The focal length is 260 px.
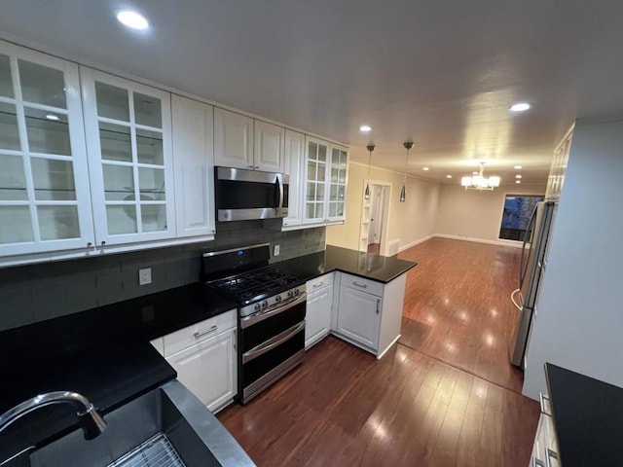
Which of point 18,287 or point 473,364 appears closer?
point 18,287

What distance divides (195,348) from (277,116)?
1871mm

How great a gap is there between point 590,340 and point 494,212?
28.3ft

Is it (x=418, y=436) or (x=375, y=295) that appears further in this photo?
(x=375, y=295)

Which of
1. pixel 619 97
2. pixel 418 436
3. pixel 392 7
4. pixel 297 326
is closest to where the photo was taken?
pixel 392 7

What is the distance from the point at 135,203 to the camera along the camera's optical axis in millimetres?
1623

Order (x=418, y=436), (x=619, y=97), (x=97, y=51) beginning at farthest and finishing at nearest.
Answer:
(x=418, y=436) → (x=619, y=97) → (x=97, y=51)

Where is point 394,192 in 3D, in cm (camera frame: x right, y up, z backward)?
(213, 106, -675)

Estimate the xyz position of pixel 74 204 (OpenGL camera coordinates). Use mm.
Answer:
(-1252, 152, -1392)

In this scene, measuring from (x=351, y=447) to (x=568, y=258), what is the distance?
85.4 inches

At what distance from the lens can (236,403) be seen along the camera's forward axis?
2121 mm

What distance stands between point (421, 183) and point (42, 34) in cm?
860

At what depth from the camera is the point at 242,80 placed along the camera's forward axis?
5.00 feet

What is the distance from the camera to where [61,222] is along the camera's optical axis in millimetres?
1379

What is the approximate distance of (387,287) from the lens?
2.68 m

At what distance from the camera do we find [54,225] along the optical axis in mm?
1355

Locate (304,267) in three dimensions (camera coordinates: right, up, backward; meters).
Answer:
(-0.08, -0.37, -2.92)

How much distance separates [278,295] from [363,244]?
4.04m

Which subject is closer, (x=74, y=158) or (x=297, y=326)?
(x=74, y=158)

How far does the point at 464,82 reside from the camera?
140 centimetres

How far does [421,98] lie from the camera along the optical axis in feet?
5.49

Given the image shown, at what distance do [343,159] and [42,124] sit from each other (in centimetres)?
269

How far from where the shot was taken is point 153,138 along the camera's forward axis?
66.2 inches
